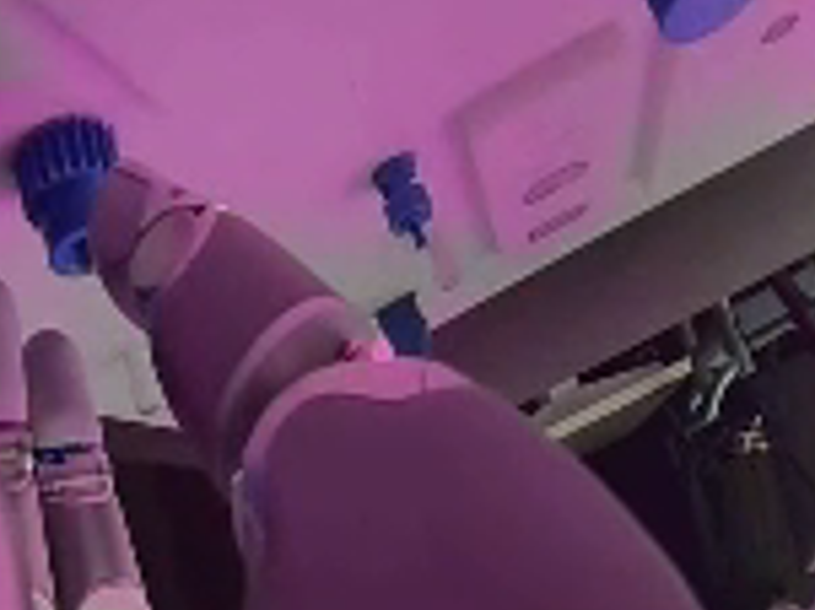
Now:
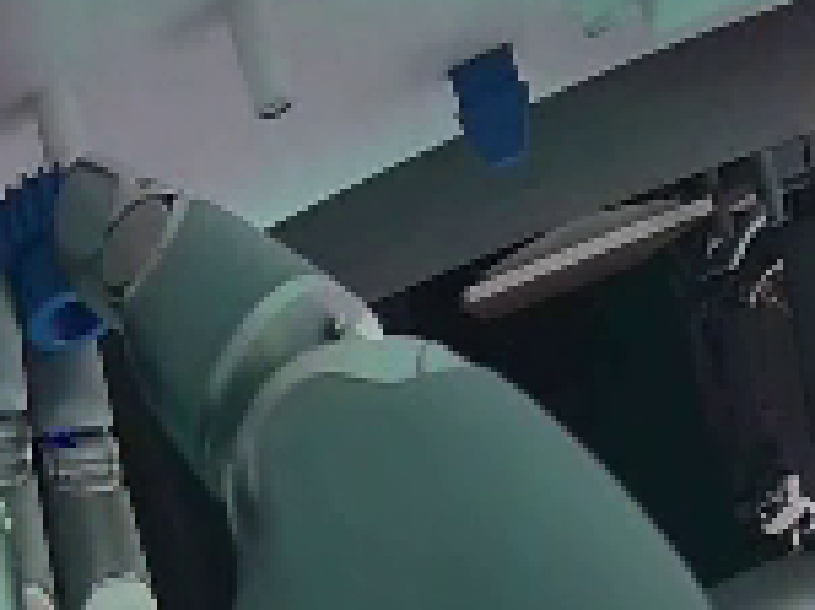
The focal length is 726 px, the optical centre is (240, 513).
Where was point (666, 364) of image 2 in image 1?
[670, 523]
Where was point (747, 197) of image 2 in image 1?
[719, 353]
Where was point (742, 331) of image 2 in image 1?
[738, 481]
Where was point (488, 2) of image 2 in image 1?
[386, 270]
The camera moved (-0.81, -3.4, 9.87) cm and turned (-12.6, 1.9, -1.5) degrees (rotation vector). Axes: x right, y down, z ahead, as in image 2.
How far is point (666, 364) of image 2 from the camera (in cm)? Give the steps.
Match in image 1: (670, 523)
Lens distortion: too large to triangulate
Estimated depth: about 221.9 cm
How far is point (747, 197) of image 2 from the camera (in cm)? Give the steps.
Match in image 1: (719, 353)
Lens distortion: too large to triangulate
Estimated depth: about 109.6 cm
